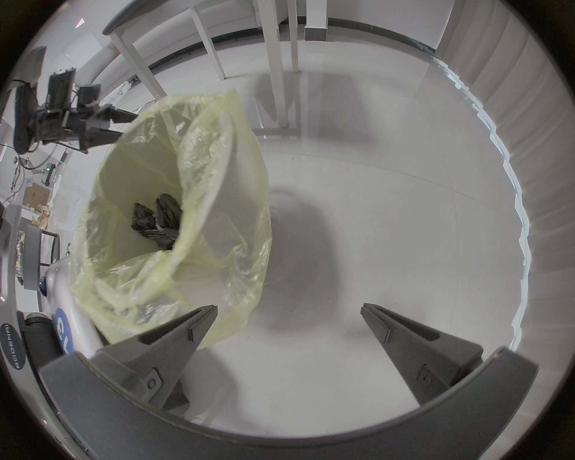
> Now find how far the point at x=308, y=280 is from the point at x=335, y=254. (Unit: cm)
The distance is about 7.5cm.
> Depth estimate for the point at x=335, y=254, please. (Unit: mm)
Estimated at 305mm.
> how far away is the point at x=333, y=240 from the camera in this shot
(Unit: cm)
Looks like 31.1cm.
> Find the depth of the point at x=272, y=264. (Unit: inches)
The point at x=272, y=264 sits about 12.3in away.
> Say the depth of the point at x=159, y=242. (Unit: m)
Somewhere near 0.192m.
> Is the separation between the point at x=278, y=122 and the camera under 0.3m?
no
